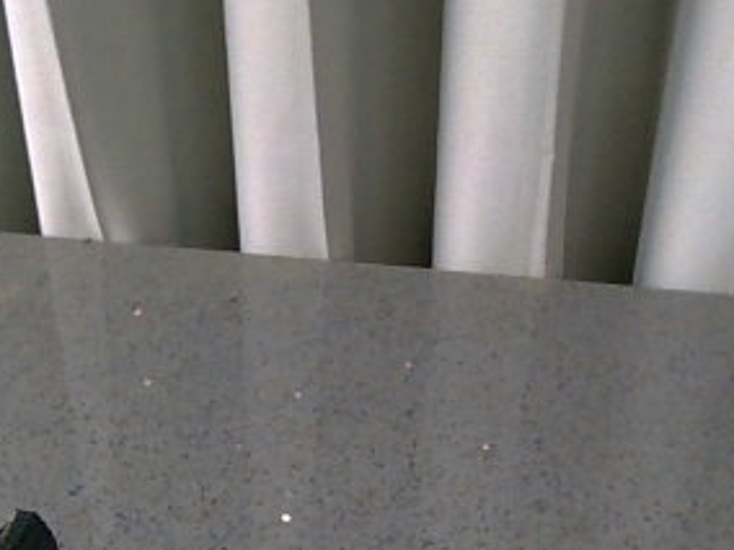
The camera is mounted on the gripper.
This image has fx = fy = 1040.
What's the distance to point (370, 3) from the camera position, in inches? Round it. 24 inches
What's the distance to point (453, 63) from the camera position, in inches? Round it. 24 inches
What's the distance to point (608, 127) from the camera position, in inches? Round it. 25 inches
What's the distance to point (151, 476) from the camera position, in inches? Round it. 19 inches
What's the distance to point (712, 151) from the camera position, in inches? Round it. 24 inches
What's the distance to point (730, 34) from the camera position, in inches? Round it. 22 inches
